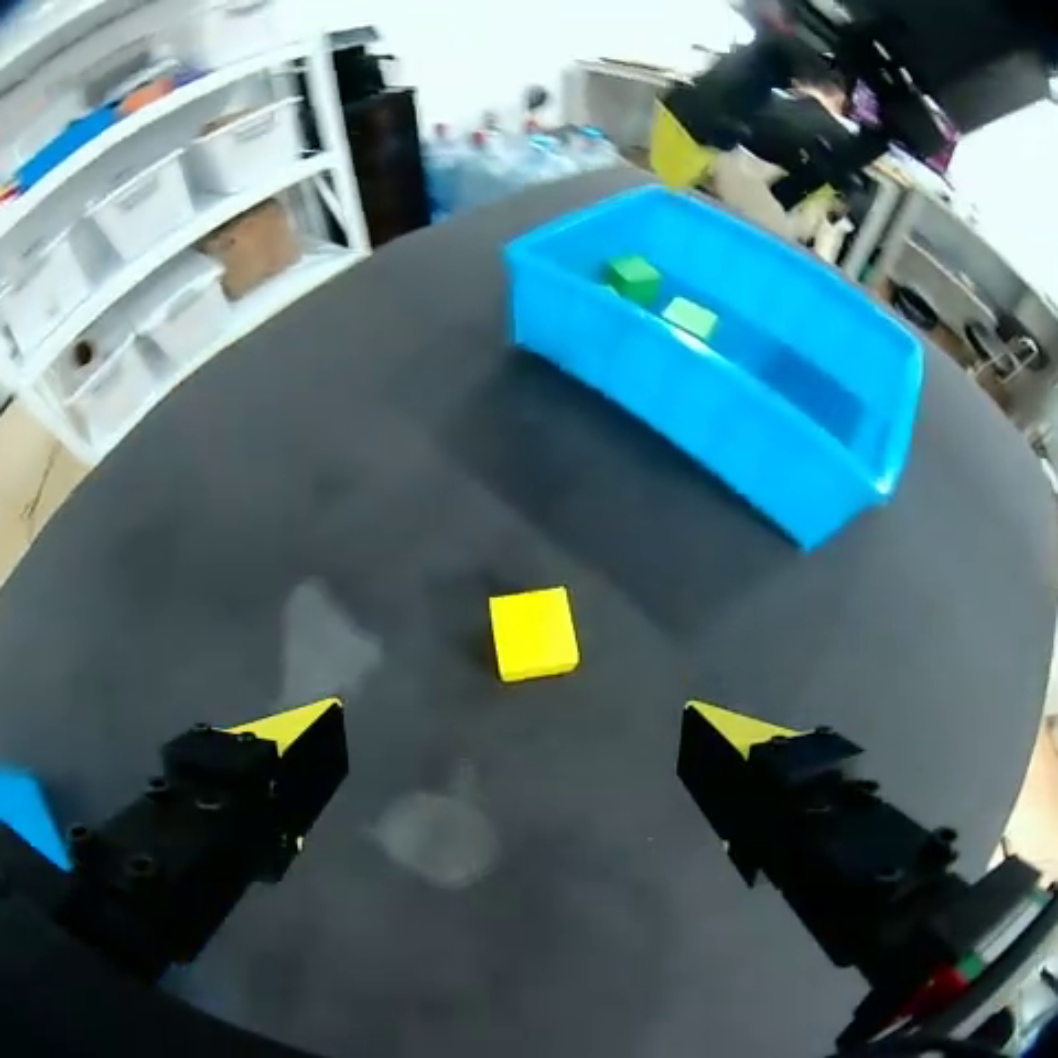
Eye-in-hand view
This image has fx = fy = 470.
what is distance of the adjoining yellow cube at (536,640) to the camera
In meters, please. Approximately 0.173 meters.
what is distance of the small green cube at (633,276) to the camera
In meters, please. Approximately 0.262 meters.
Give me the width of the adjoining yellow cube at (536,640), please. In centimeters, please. That'd be about 3.0 centimeters.
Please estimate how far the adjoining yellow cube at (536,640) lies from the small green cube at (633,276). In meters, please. They're about 0.239 meters apart.
